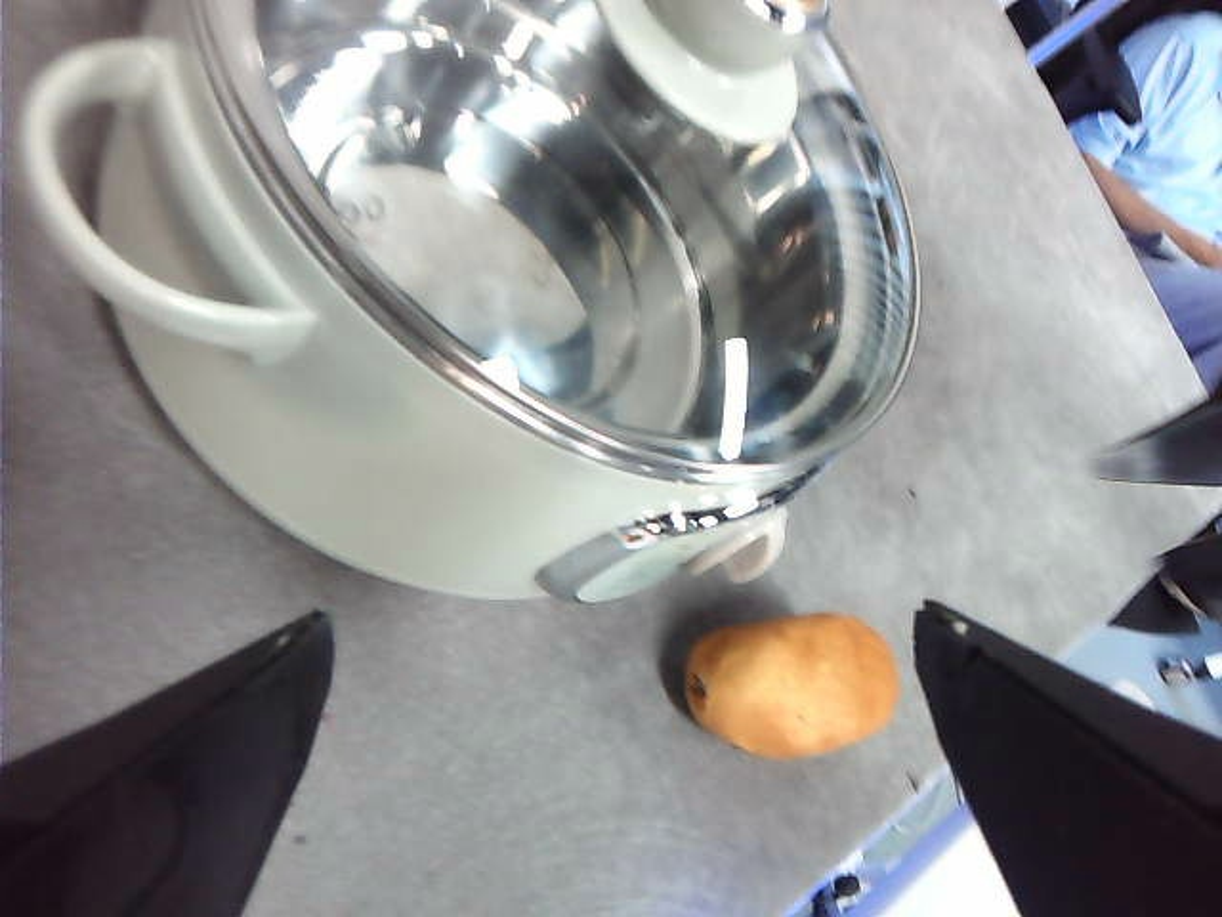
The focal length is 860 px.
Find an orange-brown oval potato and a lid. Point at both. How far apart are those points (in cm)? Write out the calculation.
Orange-brown oval potato: at (804, 686), depth ~ 34.6 cm
Lid: at (676, 297), depth ~ 37.8 cm
Difference in the image plane ~ 16.9 cm
Depth difference = 37.8 - 34.6 = 3.2 cm
Total distance = sqrt(difference in the image plane**2 + depth difference**2) = sqrt(16.9**2 + 3.2**2) = 17.2 cm
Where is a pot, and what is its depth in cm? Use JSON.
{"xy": [520, 291], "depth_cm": 38.3}
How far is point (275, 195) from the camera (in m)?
0.182
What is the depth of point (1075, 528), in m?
0.597
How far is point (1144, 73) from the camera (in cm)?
144.6
